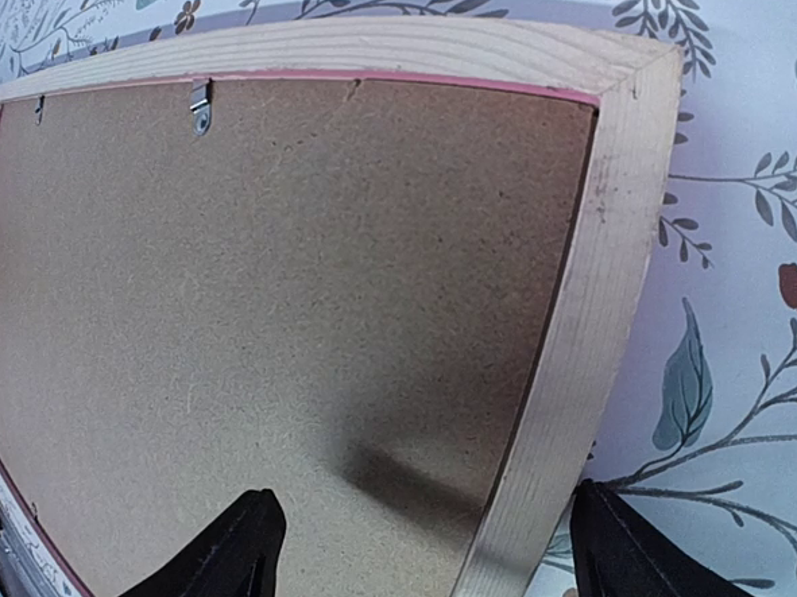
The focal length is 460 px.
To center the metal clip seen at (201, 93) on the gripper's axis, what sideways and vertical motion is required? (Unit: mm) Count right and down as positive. (-70, -86)
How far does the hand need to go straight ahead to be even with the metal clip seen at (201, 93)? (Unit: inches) 3.1
